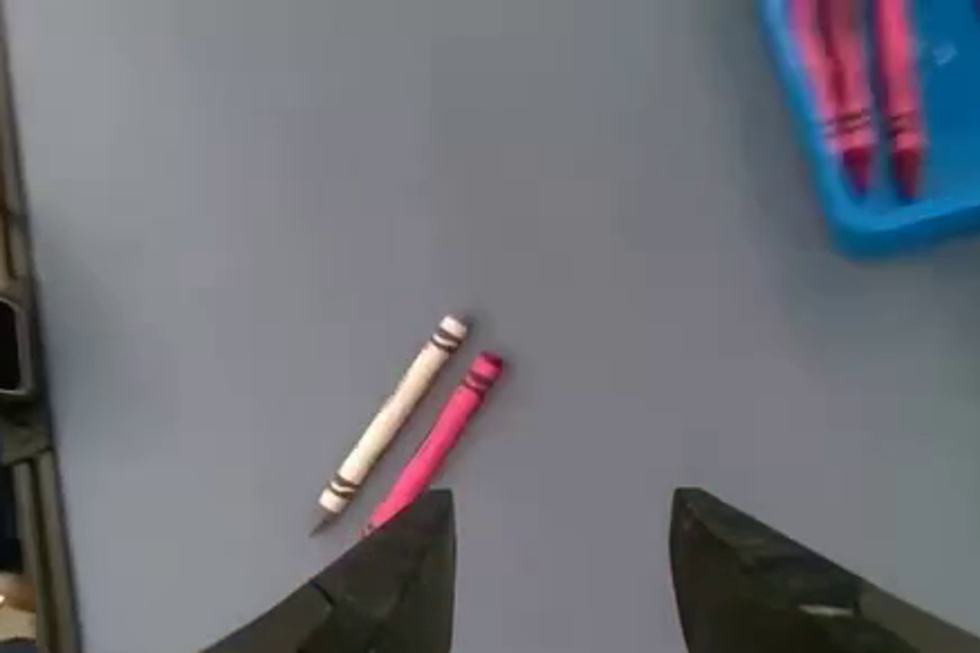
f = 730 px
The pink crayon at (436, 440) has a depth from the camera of 24.0 centimetres.
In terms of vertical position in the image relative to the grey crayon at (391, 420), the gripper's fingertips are further down.
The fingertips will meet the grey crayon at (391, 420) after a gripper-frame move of 4.7 centimetres left, 3.6 centimetres down and 13.0 centimetres forward.
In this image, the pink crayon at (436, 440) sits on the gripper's left.
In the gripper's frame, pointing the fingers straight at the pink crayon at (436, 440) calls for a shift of 3.1 centimetres left and 4.1 centimetres down.
